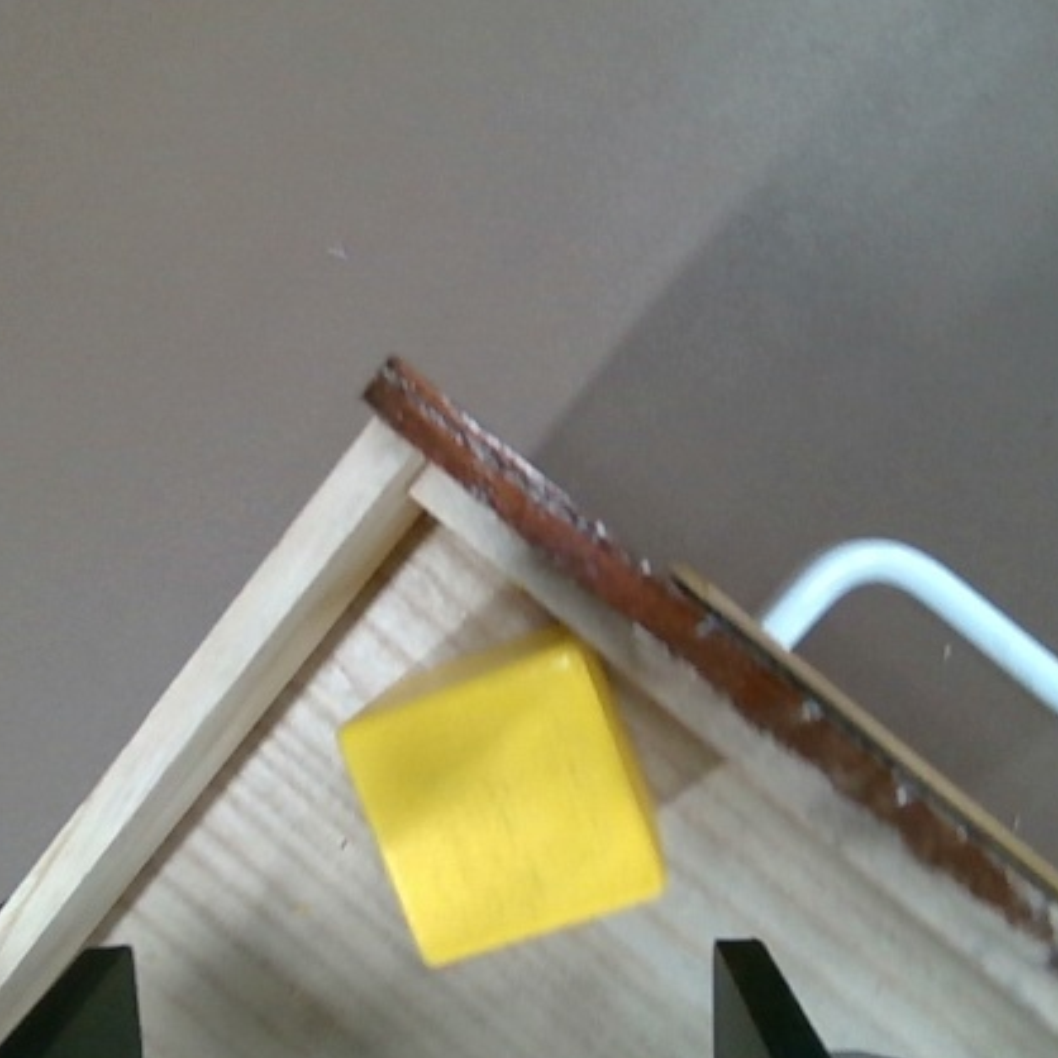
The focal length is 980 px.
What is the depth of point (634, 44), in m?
0.293
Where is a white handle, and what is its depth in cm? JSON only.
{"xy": [1044, 679], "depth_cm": 18.1}
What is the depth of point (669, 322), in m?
0.305
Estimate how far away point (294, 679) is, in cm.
23.0
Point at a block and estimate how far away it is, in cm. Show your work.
Pixel: (499, 798)
Endpoints: (377, 847), (632, 750)
Size in the image = √((632 − 377)² + (847 − 750)²) = 273 px
Real size ≈ 5.1 cm
Distance from the camera = focal length × real size / size in the image = 980 × 5.1 / 273 = 18.3 cm
